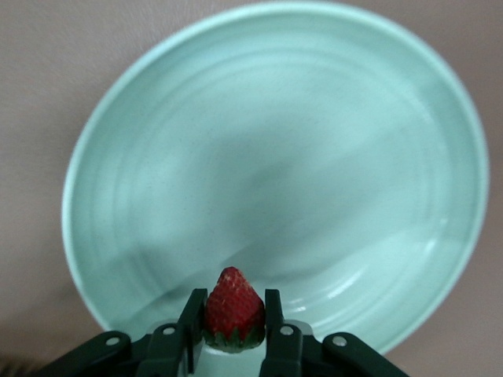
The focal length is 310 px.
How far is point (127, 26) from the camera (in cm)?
12.7
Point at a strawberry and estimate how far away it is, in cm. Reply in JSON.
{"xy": [233, 302], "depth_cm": 13.6}
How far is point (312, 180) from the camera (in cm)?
15.8
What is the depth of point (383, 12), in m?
0.14
